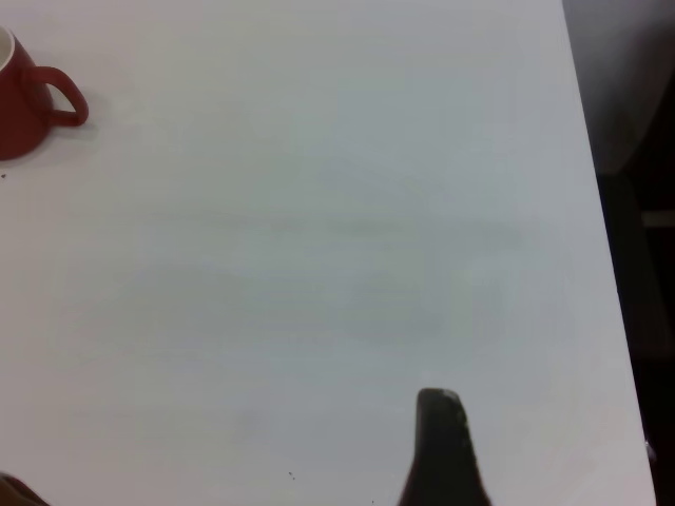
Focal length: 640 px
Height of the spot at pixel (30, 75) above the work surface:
0.074 metres.
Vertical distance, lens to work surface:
0.464 metres.
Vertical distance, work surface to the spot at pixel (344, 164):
0.000 metres.
